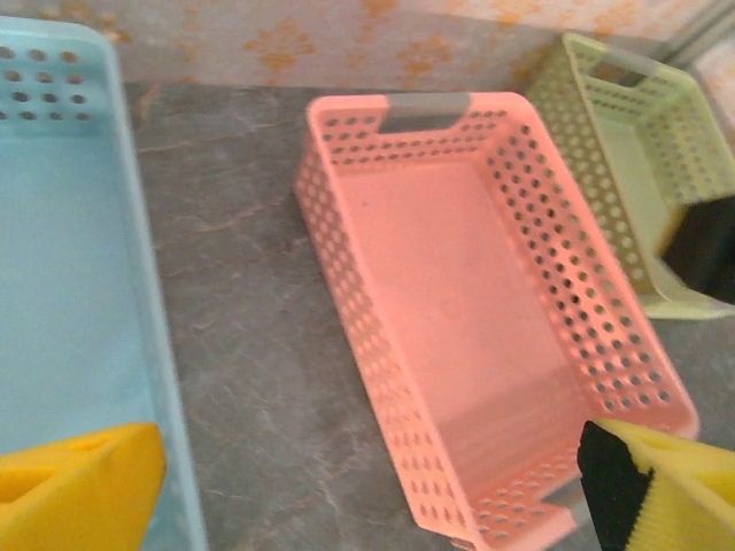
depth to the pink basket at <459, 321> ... 36.9 cm
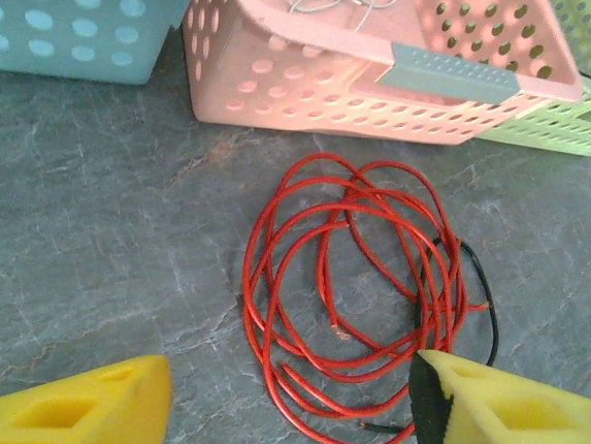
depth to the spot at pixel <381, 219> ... 24.3 cm
